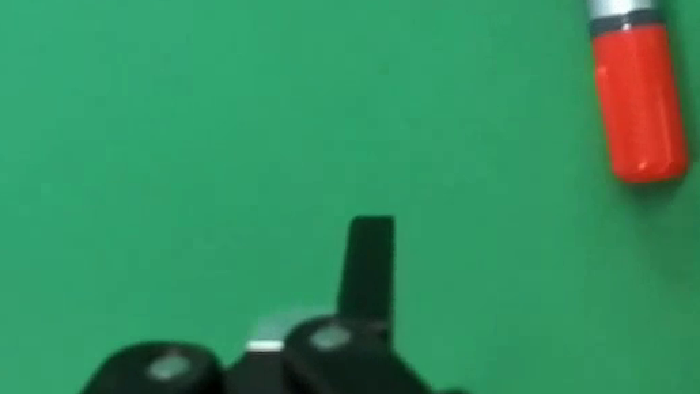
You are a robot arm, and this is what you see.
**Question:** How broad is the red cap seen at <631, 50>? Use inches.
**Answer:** It measures about 0.7 in.

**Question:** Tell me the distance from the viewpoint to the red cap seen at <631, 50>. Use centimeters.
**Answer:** 24.1 cm from the camera.

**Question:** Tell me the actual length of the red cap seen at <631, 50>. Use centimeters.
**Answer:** Approximately 3.8 cm.

